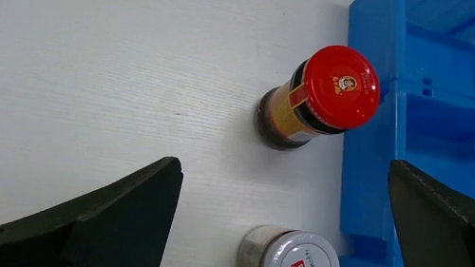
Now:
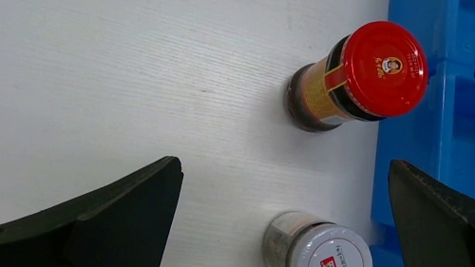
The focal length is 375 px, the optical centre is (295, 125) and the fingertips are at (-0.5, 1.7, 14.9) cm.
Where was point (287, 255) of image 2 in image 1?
[260, 262]
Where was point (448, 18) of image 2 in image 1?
[397, 43]
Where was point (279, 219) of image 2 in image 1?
[253, 233]
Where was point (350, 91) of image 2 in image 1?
[311, 107]
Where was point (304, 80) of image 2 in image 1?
[272, 101]
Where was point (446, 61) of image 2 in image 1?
[397, 80]
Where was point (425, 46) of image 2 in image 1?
[378, 67]
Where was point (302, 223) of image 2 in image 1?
[274, 233]
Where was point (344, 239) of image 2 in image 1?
[312, 244]
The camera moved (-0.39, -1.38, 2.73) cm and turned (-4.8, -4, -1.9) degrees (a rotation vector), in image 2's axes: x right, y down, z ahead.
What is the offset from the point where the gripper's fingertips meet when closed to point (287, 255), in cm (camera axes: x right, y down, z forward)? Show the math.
Match in image 1: (260, 262)
Lens distortion: small
With the camera's turn undone = (260, 262) rotated by (4.8, 4, 1.9) degrees = (283, 226)
Parallax in y = 226 - 255 = -29 px
Pixels from centre = 226 - 125 = 101 px
Depth = (focal length * move down - pixels from centre * move ahead) / parallax = (375 * (-1.38) - 101 * 2.73) / (-29) = (-517.5 - 275.73) / (-29) = -793.23 / (-29) = 27.4 cm
Right of the camera = (x - centre x) * depth / focal length = (287 - 295) * 27.4 / 375 = -0.6 cm
Down from the camera = (y - centre y) * depth / focal length = (255 - 125) * 27.4 / 375 = 9.5 cm
From the fingertips = (right, down, depth) - fingertips = (-0.6, 9.5, 27.4) - (-0.5, 1.7, 14.9) = (-0.1, 7.8, 12.5) cm
Between the fingers? no
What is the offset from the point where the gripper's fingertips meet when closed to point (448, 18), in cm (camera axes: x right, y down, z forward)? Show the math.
Match in image 1: (397, 43)
Lens distortion: small, but the point shifts too little to triangulate reliably
Depth ≈ 30.0 cm
Right of the camera ≈ 12.4 cm
Down from the camera ≈ -8.6 cm
From the fingertips = (right, down, depth) - fingertips = (12.4, -8.6, 30.0) - (-0.5, 1.7, 14.9) = (12.9, -10.3, 15.1) cm
Between the fingers? no
